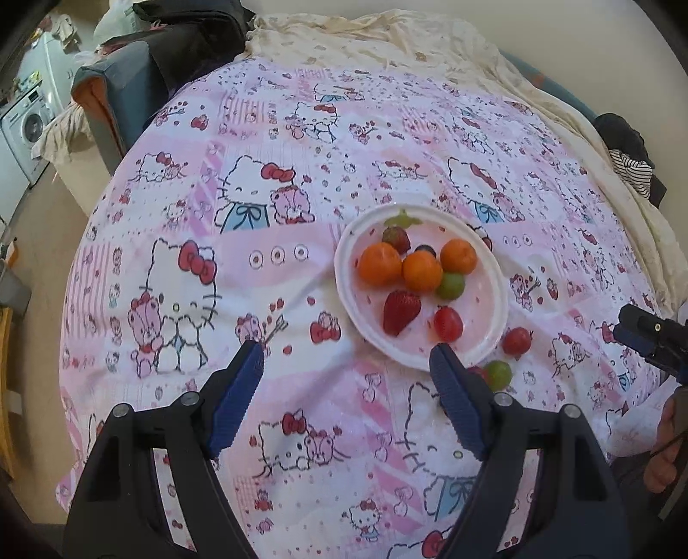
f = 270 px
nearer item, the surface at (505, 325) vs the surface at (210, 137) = surface at (505, 325)
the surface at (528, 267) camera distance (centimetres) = 29.6
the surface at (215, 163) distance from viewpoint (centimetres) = 28.6
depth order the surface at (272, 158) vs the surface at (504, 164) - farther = surface at (504, 164)
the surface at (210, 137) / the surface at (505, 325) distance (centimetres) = 45.4
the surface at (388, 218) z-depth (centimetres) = 29.9
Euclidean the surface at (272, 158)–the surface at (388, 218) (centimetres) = 17.4
